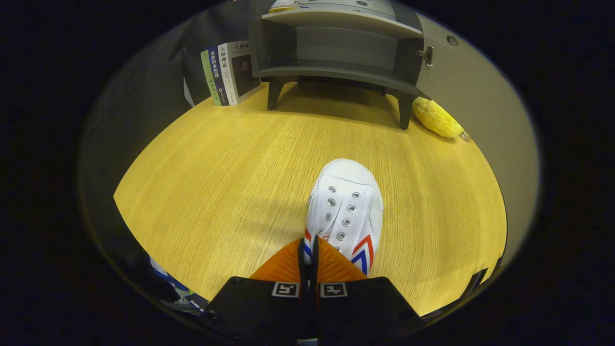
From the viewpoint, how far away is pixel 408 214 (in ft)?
0.567

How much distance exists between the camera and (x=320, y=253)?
11.2cm

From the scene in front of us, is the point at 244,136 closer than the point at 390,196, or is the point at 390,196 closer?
the point at 390,196

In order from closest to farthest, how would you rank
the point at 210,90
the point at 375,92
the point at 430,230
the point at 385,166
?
the point at 430,230, the point at 385,166, the point at 210,90, the point at 375,92

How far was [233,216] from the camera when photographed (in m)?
0.174

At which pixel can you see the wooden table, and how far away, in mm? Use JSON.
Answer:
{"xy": [215, 192], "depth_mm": 195}

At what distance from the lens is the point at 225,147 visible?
248 mm

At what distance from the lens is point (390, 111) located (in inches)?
12.91

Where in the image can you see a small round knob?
[451,40]

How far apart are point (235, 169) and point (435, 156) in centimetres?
35.9

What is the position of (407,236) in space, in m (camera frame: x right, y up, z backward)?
(0.118, -0.081, -0.156)

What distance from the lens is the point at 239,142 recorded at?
9.97 inches

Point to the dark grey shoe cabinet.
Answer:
(336, 53)

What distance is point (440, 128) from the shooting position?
25.8 cm

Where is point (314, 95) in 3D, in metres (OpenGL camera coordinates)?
(0.009, 0.256, -0.364)

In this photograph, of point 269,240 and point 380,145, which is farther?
point 380,145

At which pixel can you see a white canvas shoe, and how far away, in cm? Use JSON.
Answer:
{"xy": [347, 207], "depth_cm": 13.9}

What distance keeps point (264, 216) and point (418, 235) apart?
197 millimetres

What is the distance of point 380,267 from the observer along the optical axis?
13.9 cm

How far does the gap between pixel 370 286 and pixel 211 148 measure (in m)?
0.320

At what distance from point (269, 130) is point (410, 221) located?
0.280 m
